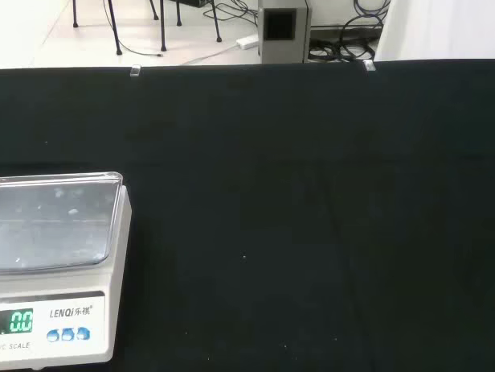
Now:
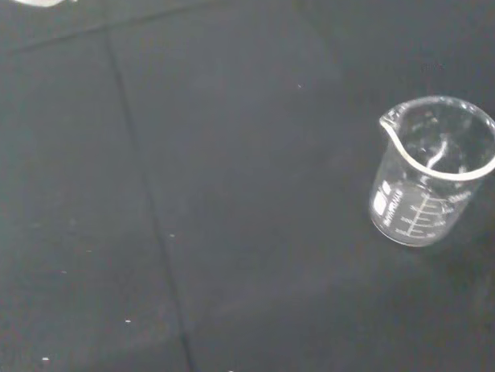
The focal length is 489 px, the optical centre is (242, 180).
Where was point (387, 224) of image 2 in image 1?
out of view
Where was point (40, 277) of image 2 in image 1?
[282, 300]
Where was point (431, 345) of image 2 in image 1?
out of view
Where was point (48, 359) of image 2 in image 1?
[288, 348]
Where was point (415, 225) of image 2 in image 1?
out of view
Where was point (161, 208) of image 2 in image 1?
[359, 280]
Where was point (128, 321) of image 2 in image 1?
[337, 340]
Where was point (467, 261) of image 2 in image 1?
out of view
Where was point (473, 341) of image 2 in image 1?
out of view
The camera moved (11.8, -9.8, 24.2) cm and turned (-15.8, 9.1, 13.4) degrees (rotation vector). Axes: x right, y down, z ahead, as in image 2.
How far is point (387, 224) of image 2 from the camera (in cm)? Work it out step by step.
Same point in image 1: out of view, so can't triangulate
Depth ≈ 37.1 cm
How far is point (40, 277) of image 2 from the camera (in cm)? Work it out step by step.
Same point in image 1: (282, 300)
Lens distortion: small
Corrected for the turn = (282, 300) rotated by (15.8, -9.1, -13.4) degrees = (215, 160)
Shift in x = 215 − 40 = 175 px
Pixels from centre = 215 − 242 = -27 px
Depth = (focal length × move right − pixels from centre × move ahead) / shift = (489 × 11.8 − (-27) × 24.2) / 175 = (5770.2 − (-653.4)) / 175 = 6423.6 / 175 = 36.7 cm
